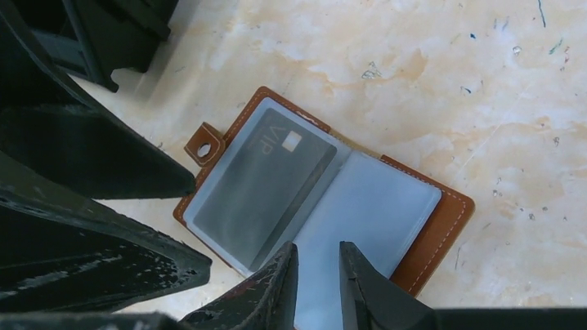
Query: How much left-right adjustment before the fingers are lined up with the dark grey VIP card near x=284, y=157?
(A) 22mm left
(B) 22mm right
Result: A
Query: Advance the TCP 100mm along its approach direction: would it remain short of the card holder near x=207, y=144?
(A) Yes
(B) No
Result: B
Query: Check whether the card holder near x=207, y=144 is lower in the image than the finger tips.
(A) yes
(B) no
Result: B
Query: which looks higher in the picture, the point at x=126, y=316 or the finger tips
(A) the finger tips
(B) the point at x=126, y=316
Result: A
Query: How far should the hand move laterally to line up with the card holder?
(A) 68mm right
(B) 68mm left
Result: B
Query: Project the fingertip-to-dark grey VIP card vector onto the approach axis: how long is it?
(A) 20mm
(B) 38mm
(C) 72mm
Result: C
